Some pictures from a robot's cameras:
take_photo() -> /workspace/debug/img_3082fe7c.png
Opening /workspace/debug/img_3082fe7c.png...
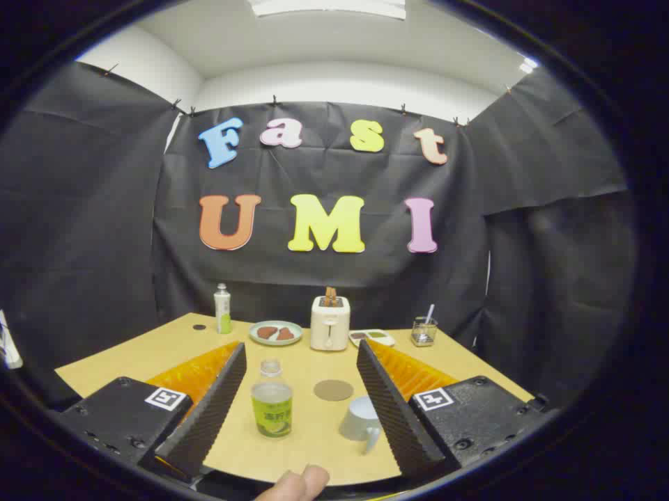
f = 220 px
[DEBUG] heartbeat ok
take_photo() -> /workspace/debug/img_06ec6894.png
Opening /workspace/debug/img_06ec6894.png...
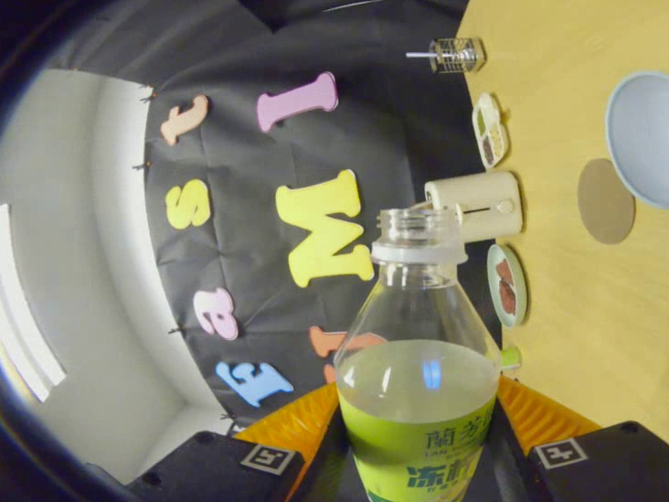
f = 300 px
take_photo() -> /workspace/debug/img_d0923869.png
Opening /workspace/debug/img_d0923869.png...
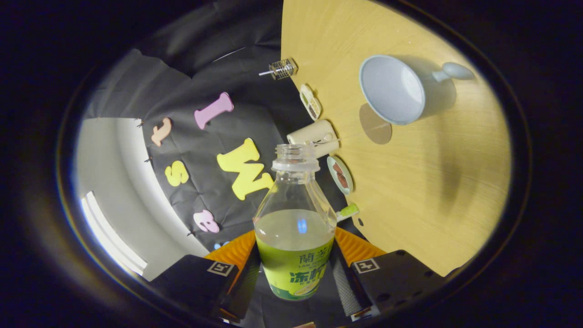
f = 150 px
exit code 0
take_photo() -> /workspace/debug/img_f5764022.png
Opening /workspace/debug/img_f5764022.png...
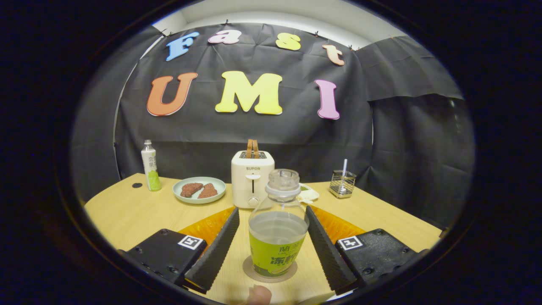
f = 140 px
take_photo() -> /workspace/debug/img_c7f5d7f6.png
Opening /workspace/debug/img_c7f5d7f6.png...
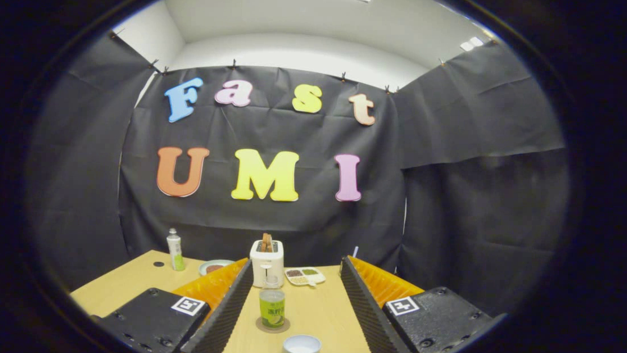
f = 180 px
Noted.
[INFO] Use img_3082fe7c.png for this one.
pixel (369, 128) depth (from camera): 107.8 cm
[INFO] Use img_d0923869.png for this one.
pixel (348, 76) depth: 26.7 cm
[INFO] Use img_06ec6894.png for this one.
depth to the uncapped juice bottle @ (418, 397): 7.5 cm
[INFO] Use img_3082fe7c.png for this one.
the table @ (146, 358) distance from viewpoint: 34.2 cm
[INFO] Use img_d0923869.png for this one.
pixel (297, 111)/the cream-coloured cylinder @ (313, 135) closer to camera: the cream-coloured cylinder @ (313, 135)
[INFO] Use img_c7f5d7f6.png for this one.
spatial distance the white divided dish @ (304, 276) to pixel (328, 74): 144.8 cm
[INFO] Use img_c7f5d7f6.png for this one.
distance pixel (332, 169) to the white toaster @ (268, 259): 64.9 cm
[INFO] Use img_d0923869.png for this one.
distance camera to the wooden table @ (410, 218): 26.0 cm
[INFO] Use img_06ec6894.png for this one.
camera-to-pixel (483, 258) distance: 70.4 cm
